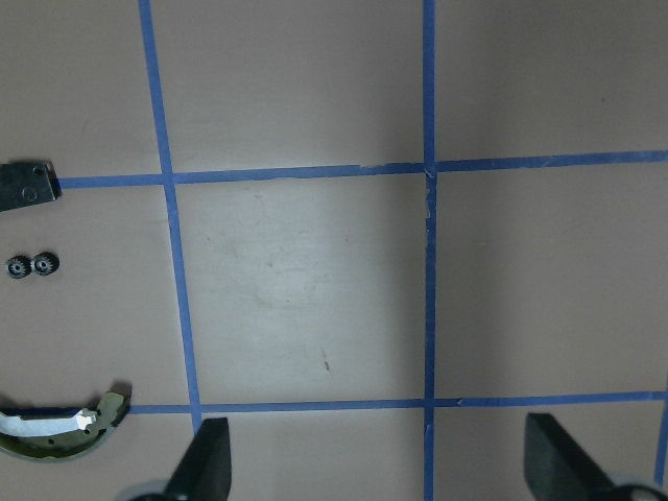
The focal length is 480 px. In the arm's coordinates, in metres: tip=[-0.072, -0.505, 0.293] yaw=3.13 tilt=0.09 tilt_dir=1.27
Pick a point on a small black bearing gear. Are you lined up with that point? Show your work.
Small black bearing gear: at (17, 266)
Where the gripper would land: (360, 248)
Gap right in the image ≈ -0.328 m
Gap up in the image ≈ -0.010 m
Image right, in the arm's axes = (cos(yaw), sin(yaw)) = (cos(3.13), sin(3.13)) = (-1.000, 0.012)
Image up, in the arm's axes = (-sin(yaw), cos(yaw)) = (-0.012, -1.000)
Move = gap right · image right + gap up · image up = -0.328 · (-1.000, 0.012) + (-0.010) · (-0.012, -1.000) = (0.328, 0.006) m
Goal = tip + move = (-0.072, -0.505) + (0.328, 0.006) = (0.256, -0.499) m
Length of the move = √(0.328² + 0.006²) = 0.328 m
Lined up (within 0.02 m)? 0.328 ≥ 0.02, so no
